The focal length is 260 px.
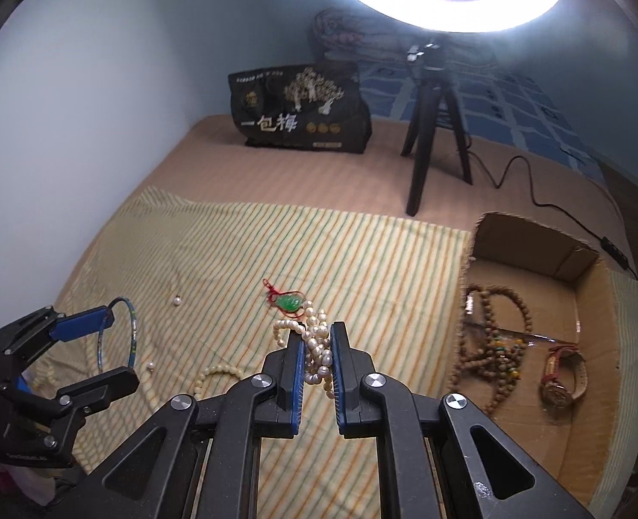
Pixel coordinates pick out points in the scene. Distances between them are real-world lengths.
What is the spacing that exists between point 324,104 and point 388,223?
20.5 centimetres

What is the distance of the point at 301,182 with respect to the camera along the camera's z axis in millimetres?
362

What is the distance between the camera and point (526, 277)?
0.697 feet

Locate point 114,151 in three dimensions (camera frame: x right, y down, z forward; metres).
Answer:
(-0.422, -0.225, 0.388)

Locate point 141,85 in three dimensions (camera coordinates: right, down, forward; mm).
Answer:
(-381, -376, 375)

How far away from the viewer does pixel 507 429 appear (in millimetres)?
139

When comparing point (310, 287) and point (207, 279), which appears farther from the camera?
point (207, 279)

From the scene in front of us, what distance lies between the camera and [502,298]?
0.205m

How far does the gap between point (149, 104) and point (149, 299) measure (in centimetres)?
44.6

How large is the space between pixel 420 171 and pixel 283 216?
0.173 metres

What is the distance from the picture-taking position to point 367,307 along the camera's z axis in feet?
0.775

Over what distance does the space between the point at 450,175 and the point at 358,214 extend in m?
0.161

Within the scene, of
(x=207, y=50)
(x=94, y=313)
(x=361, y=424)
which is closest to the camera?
(x=361, y=424)

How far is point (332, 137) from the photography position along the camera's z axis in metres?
0.372

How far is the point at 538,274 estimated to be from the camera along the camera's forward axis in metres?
0.210

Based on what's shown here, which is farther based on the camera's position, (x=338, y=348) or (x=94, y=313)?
(x=94, y=313)

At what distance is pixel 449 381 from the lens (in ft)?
0.436
